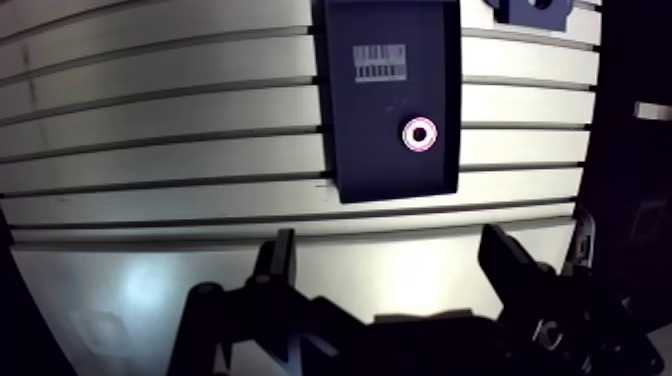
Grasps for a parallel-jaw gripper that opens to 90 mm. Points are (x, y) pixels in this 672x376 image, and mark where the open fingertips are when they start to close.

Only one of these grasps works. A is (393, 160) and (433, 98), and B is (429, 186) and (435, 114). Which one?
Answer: A

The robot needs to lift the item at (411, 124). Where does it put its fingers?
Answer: [[399, 151], [436, 112]]

